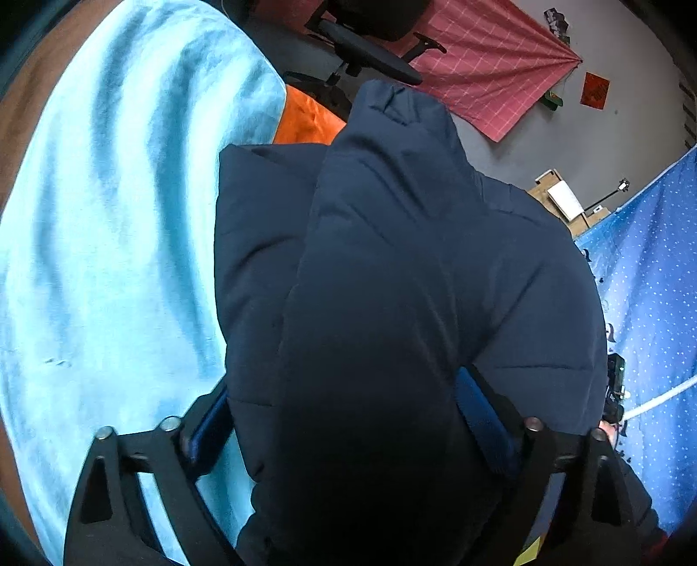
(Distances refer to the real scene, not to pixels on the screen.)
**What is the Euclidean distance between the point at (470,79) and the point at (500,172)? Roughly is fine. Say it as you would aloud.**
three feet

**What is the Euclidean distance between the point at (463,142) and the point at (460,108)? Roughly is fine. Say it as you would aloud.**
one foot

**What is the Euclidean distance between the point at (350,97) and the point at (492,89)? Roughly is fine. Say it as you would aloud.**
three feet

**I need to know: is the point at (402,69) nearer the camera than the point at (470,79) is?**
yes

